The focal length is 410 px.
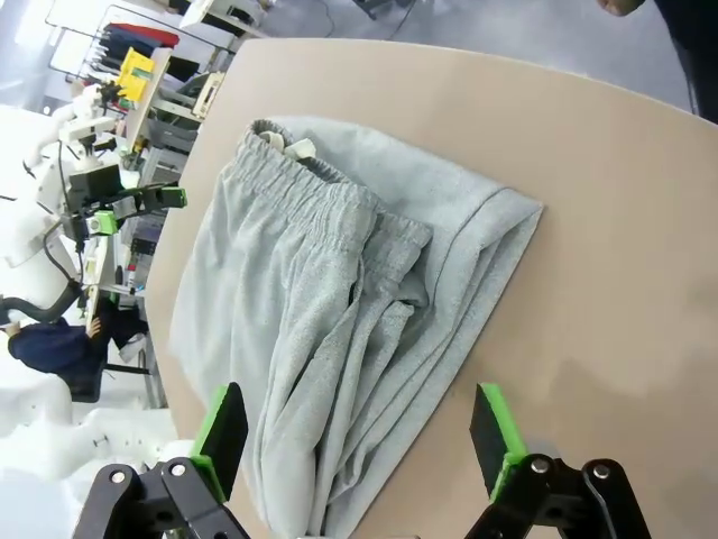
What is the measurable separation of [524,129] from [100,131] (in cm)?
48.6

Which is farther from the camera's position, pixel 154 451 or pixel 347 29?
pixel 347 29

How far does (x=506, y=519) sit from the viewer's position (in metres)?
0.069

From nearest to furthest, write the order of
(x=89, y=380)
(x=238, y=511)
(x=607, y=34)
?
(x=238, y=511)
(x=607, y=34)
(x=89, y=380)

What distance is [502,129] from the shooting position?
0.758 feet

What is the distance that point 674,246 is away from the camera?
0.482ft

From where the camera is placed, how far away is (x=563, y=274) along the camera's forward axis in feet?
0.622

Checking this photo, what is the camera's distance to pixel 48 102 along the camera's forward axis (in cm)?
357.7

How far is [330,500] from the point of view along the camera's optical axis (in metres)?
0.256

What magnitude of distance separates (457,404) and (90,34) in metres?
4.561

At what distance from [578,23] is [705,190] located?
1.357 m

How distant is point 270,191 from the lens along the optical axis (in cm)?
29.5

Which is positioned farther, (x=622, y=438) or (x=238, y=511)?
(x=238, y=511)

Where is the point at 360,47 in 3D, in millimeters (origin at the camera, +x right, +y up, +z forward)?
(1, 234, 367)

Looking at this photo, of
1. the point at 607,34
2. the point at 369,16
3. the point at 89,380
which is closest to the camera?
the point at 607,34

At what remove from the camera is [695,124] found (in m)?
0.141

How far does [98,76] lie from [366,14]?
8.758ft

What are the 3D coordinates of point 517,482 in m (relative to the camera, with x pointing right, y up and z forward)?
(0.036, -0.047, 0.079)

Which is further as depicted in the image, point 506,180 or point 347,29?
point 347,29

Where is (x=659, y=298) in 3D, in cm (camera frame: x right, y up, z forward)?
(13.7, -0.9, 15.0)

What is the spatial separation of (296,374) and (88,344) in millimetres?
2734

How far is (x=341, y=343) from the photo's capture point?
230 millimetres

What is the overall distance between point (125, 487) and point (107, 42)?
412.2 cm
